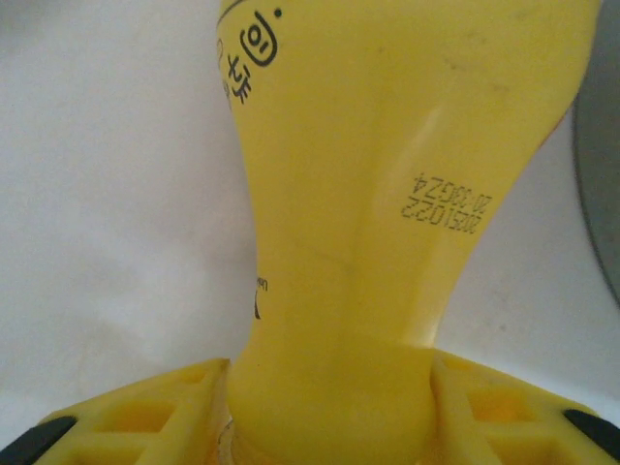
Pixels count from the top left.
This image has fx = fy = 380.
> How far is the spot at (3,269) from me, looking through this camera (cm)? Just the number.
9.9
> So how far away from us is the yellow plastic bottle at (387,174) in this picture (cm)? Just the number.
6.4
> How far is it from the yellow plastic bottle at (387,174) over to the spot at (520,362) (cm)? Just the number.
8.8
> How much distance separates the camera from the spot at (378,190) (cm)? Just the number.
6.4
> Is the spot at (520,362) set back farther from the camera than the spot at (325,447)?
yes
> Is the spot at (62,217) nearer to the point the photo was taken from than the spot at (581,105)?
yes
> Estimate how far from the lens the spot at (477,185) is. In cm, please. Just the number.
6.7
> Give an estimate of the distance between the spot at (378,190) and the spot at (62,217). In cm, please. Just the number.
8.8
